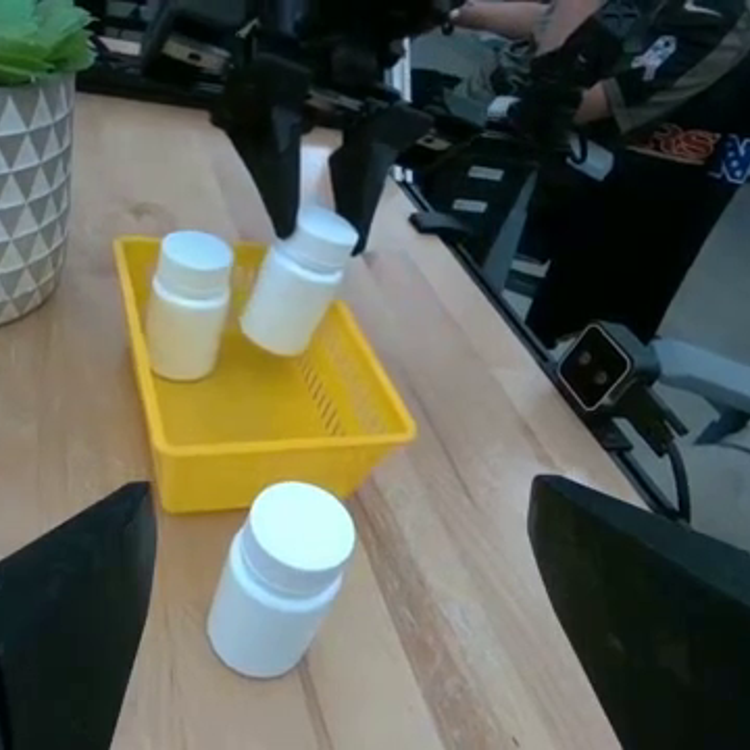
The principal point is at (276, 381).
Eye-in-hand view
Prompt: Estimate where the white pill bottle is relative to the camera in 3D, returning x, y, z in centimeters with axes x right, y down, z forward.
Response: (1.1, -4.8, 32.7)

